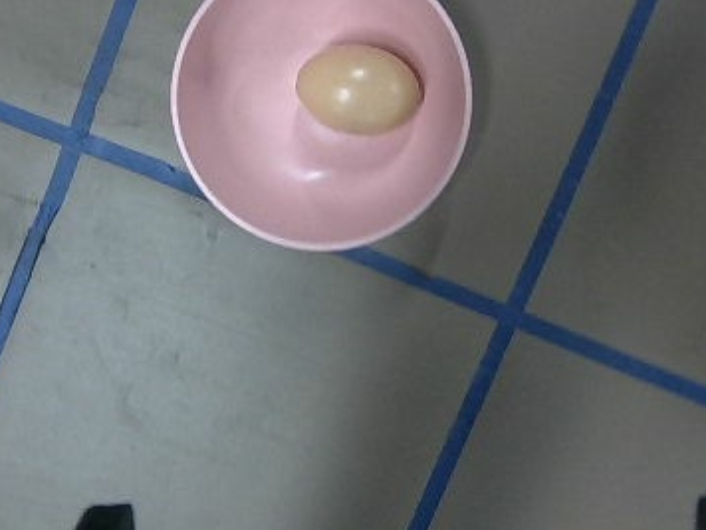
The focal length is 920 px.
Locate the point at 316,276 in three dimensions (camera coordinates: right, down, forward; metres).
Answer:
(-0.019, 0.006, 0.478)

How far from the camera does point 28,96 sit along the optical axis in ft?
1.514

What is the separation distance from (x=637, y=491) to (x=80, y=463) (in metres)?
0.295

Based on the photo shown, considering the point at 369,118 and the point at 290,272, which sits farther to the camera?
the point at 290,272

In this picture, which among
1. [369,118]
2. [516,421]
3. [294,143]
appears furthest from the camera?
[516,421]

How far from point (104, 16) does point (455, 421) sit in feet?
0.909

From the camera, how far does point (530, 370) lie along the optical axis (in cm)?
48.7

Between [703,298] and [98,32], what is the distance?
0.340m

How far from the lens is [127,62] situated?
45.9 cm

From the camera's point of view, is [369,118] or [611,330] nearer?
[369,118]

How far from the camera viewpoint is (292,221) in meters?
0.433

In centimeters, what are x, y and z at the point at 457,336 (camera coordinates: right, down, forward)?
(5.4, 3.7, 48.4)

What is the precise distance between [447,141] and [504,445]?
172mm

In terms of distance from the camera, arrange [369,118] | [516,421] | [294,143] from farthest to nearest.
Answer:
[516,421] → [294,143] → [369,118]

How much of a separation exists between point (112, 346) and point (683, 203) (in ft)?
1.001

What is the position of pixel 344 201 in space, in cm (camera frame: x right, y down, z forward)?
(-0.4, -3.1, 44.5)

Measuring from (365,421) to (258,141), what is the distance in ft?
0.516

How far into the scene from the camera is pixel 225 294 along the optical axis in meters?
0.480

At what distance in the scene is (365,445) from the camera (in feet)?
1.619

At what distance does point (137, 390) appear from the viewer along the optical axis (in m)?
0.487

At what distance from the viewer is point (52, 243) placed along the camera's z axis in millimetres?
474

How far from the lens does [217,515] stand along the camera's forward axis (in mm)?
499
